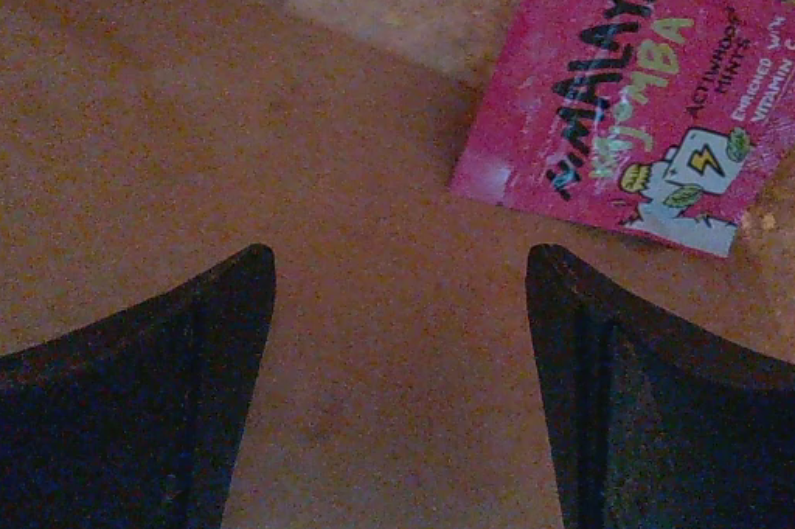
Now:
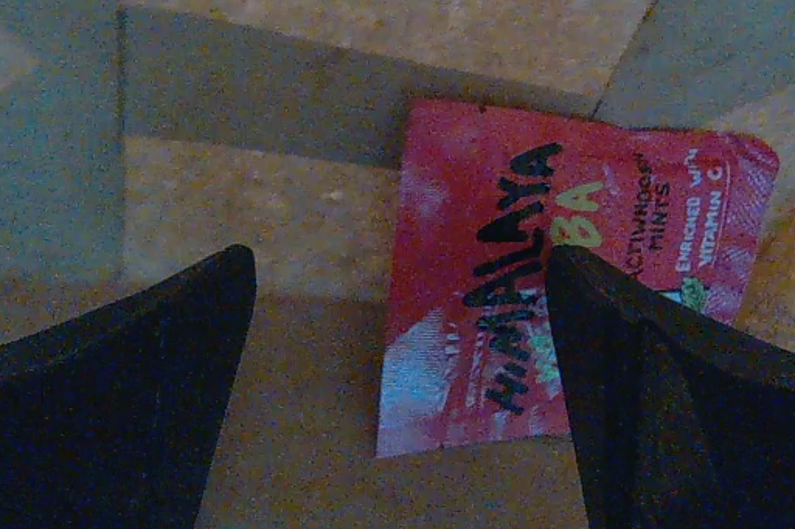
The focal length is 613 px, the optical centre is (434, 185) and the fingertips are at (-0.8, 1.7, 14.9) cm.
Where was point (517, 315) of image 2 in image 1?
[590, 115]
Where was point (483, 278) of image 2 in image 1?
[573, 73]
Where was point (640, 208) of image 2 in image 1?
[718, 53]
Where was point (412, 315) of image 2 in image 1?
[504, 92]
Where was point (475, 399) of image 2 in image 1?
[536, 175]
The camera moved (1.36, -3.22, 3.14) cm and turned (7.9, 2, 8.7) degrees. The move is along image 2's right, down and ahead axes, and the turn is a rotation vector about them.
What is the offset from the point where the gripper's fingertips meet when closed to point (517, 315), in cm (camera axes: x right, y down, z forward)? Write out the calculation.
Match in image 1: (590, 115)
Lens distortion: small
Corrected for the turn = (590, 115) rotated by (-7.9, -2, -8.7) degrees = (560, 179)
Parallax in y = 179 - 315 = -136 px
Pixels from centre = 179 - 185 = -6 px
Depth = (focal length * move down - pixels from centre * move ahead) / parallax = (613 * (-3.22) - (-6) * 3.14) / (-136) = (-1973.86 - (-18.84)) / (-136) = -1955.02 / (-136) = 14.4 cm
Right of the camera = (x - centre x) * depth / focal length = (517 - 434) * 14.4 / 613 = 1.9 cm
Down from the camera = (y - centre y) * depth / focal length = (315 - 185) * 14.4 / 613 = 3.1 cm
Offset = (right, down, depth) - fingertips = (1.9, 3.1, 14.4) - (-0.8, 1.7, 14.9) = (2.7, 1.4, -0.5) cm
Between the fingers? maybe
